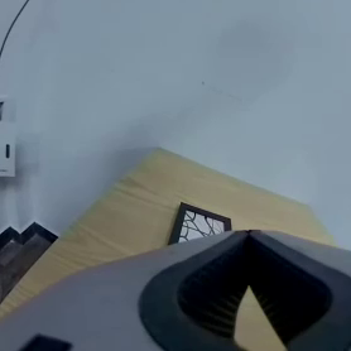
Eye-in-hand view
Along the optical axis, point 248,110 lies beyond the table at 118,201 by 16.4 centimeters.
Along the optical axis, point 111,22 lies beyond point 136,232 by 19.0 centimeters.
From where the picture was taken, point 108,105 is about 62.7 centimeters away.
